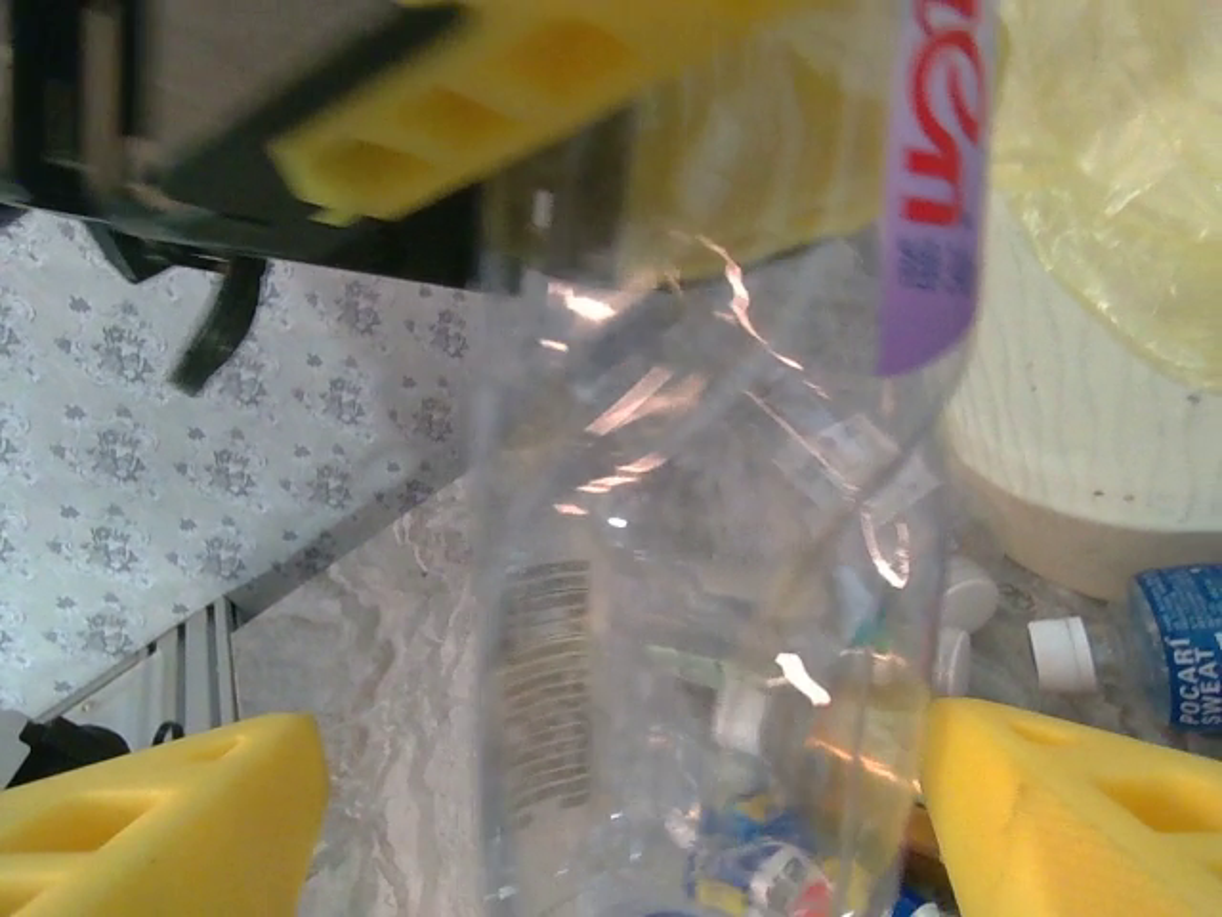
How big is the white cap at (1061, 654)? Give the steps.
True span ≈ 2.9 cm
Edge pixels: (1055, 619), (1069, 692)
Span in pixels = √((1069 − 1055)² + (692 − 619)²) = 74 px
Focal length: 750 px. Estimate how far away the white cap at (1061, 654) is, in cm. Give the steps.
Depth = focal length × true span ÷ span in pixels = 750 × 2.9 ÷ 74 = 29.4 cm
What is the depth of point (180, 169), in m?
0.07
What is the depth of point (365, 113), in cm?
6.3
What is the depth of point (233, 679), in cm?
59.2
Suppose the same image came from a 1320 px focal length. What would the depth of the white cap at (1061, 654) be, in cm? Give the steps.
Depth = focal length × true span ÷ span in pixels = 1320 × 2.9 ÷ 74 = 51.7 cm
